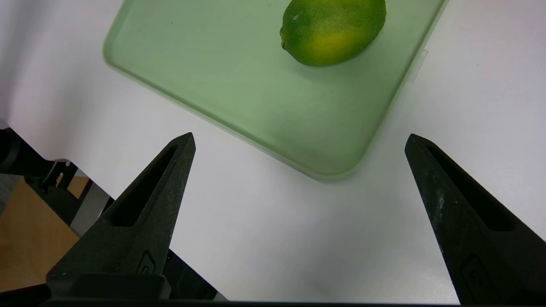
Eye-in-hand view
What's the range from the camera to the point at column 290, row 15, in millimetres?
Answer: It's about 221 millimetres away.
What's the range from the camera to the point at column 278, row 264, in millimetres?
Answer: It's about 251 millimetres away.
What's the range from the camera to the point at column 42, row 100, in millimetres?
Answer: It's about 430 millimetres away.
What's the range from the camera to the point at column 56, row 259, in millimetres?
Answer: It's about 1481 millimetres away.
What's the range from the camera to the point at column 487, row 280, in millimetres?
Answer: It's about 66 millimetres away.
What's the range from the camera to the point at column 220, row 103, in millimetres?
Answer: It's about 301 millimetres away.
